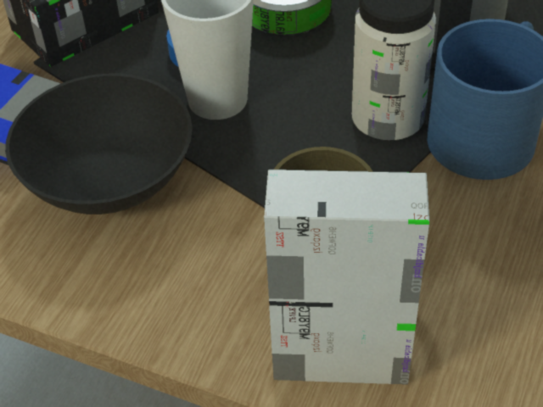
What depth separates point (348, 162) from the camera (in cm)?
67.7

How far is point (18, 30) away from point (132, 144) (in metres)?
0.19

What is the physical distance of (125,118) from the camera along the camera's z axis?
2.687 ft

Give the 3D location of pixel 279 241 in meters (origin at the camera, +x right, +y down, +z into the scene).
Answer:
(0.005, 0.021, 0.560)

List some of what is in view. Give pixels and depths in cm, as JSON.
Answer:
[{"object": "mug", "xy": [483, 117], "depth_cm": 73.6}, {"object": "cup", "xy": [212, 52], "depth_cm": 77.6}]

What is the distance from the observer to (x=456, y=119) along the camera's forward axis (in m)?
0.75

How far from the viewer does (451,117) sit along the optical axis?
2.472 feet

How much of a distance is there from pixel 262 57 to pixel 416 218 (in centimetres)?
38.7

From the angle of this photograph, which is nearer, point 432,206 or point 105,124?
point 432,206

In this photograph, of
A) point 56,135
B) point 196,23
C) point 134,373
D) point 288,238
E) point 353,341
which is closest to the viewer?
point 288,238

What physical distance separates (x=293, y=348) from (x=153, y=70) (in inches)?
13.56

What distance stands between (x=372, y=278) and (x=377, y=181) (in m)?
0.06

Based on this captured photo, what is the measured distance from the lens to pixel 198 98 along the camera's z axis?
823 millimetres

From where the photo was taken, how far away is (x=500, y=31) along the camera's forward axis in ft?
2.55

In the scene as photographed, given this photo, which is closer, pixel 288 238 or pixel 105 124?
pixel 288 238

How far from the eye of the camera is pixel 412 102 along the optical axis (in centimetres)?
78.2

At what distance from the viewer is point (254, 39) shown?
2.982 feet

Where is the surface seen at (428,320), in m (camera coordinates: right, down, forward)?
(0.111, 0.082, 0.699)
